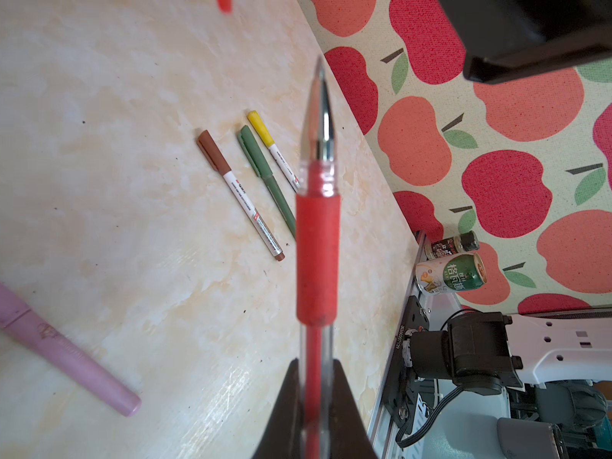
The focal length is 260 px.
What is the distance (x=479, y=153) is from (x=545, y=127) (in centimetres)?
10.2

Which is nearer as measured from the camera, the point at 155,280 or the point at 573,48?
the point at 573,48

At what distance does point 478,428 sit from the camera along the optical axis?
1.775 feet

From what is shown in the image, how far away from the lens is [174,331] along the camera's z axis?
19.5 centimetres

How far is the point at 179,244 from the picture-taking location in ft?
0.703

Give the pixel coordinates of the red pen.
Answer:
(316, 238)

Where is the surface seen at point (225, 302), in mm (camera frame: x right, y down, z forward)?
(-70, 60, 229)

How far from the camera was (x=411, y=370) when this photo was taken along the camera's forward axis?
388mm

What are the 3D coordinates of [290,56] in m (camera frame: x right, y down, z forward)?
(-0.025, -0.262, 0.411)

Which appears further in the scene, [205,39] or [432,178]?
[432,178]

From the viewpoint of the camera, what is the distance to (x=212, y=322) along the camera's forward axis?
217 millimetres

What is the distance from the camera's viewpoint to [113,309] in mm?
174

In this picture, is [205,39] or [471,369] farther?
[471,369]

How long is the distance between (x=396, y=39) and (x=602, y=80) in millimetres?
329

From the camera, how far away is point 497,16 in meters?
0.059

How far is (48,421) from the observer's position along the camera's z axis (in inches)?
5.66

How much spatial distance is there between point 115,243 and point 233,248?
9.0 cm

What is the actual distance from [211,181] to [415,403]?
0.405m
